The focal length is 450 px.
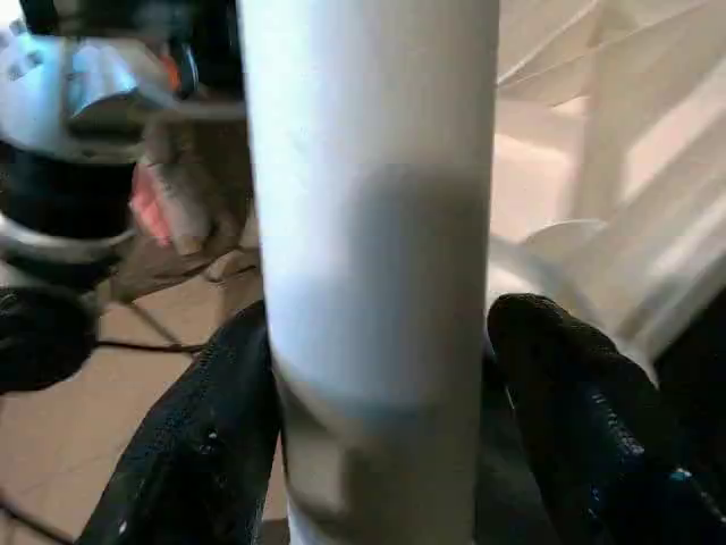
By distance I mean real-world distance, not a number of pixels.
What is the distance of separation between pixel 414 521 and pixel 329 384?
32 millimetres

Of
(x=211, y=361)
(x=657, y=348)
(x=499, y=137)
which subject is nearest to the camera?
(x=211, y=361)

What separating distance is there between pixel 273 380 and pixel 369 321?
0.024m

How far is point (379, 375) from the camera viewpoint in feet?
0.219

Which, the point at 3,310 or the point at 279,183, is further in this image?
the point at 3,310

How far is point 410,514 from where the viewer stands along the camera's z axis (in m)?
0.078

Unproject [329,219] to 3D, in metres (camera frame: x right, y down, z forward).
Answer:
(-0.005, -0.008, 0.061)

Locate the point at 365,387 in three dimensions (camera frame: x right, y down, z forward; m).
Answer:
(0.000, 0.017, 0.068)

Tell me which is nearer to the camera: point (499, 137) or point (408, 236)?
point (408, 236)

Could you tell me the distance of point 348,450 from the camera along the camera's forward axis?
0.073 m

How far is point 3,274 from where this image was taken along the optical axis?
239mm

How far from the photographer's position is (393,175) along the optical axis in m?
0.058

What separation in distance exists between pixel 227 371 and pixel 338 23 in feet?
0.171

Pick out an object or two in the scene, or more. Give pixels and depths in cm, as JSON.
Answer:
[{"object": "leg", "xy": [369, 261], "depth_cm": 6.1}]

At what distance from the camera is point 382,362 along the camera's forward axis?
0.066 metres

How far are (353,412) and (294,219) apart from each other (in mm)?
31

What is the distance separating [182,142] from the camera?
39.67 inches

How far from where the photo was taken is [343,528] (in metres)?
0.079
